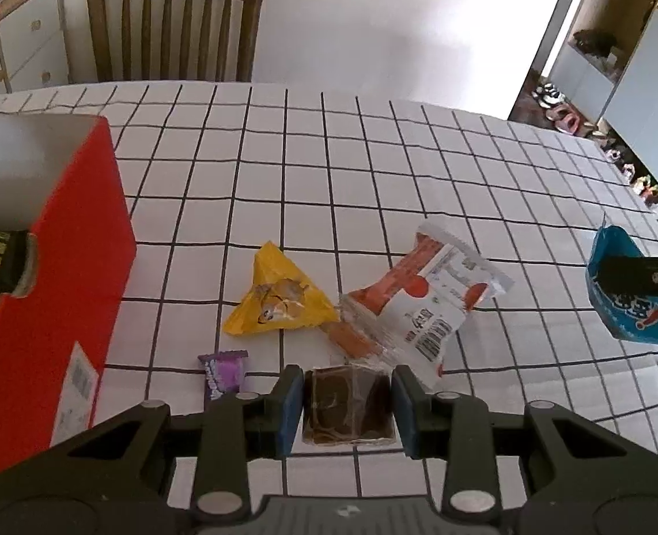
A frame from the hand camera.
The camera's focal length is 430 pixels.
Q: From where this photo was taken, how far away is the spot at pixel (274, 253)?
1. 6 centimetres 2. 22 centimetres 3. 14 centimetres 4. 9 centimetres
A: 2.
Q: What's the range from the camera to the spot at pixel (594, 392)?
1. 38 centimetres 2. 92 centimetres 3. 25 centimetres 4. 60 centimetres
A: 3.
Q: Tell me: the spot at pixel (427, 171) or the spot at pixel (88, 11), which is nearer the camera?
1. the spot at pixel (88, 11) 2. the spot at pixel (427, 171)
A: 2.
Q: Which of these is closer to the viewer: the spot at pixel (98, 270) or the spot at pixel (287, 68)?
1. the spot at pixel (287, 68) 2. the spot at pixel (98, 270)
A: 2.
Q: From where this photo was taken, how far away is the spot at pixel (223, 33)?
1. 82 centimetres 2. 290 centimetres 3. 154 centimetres
A: 1.
Q: Find the real distance, not the image one, between the spot at pixel (223, 33) and the spot at pixel (98, 270).
1. 269 centimetres 2. 147 centimetres 3. 81 centimetres 4. 44 centimetres
A: 3.
